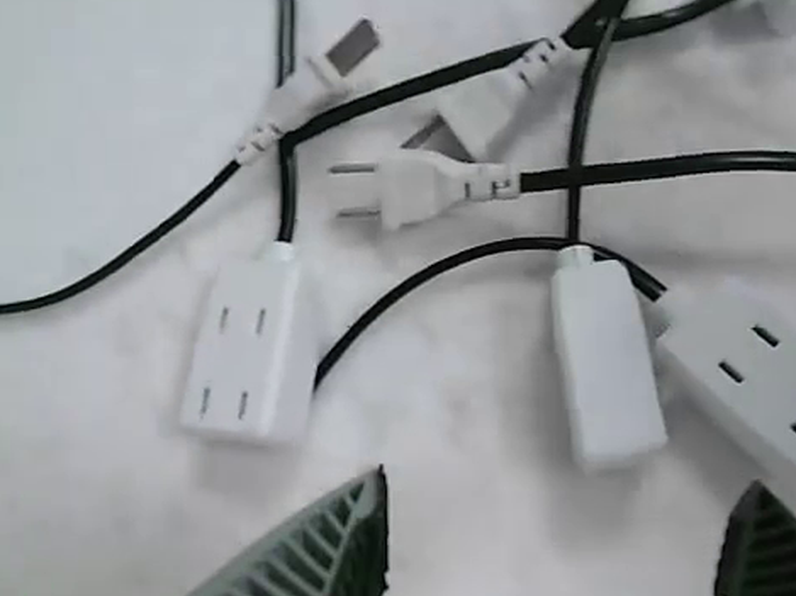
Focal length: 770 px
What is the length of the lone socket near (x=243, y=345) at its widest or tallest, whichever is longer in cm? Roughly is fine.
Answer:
5 cm
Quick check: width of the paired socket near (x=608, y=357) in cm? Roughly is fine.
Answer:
2 cm
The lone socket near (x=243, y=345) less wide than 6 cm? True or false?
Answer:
True
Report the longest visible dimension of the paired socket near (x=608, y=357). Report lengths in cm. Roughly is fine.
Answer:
5 cm
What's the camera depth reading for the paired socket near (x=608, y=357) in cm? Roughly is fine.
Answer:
18 cm
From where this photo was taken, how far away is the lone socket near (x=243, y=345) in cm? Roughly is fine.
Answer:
19 cm
